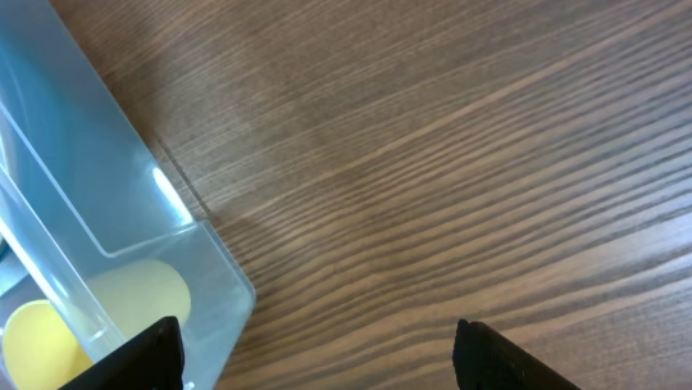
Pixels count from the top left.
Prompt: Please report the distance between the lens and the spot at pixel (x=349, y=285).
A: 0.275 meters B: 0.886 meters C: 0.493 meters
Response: A

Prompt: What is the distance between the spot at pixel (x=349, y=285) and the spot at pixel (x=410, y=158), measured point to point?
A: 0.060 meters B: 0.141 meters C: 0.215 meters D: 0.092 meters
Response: D

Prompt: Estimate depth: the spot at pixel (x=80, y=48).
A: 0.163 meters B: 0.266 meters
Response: B

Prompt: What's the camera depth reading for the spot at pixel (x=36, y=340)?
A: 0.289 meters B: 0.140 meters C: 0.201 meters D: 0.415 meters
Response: C

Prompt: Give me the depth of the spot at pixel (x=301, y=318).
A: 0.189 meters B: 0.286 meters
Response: B

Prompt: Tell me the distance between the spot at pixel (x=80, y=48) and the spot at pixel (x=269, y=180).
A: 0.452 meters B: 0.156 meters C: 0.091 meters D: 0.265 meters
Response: B

